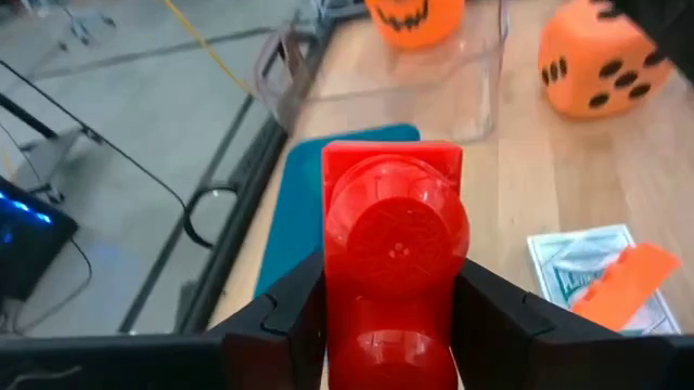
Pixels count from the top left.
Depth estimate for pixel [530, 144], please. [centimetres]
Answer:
33 centimetres, roughly.
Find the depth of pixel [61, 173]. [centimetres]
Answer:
That's 242 centimetres.
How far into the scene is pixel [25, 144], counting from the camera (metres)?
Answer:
Its depth is about 2.63 metres.
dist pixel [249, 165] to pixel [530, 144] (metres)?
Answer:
That's roughly 0.31 metres.
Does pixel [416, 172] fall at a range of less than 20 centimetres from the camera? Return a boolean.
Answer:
True
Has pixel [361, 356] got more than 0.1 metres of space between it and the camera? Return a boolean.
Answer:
False
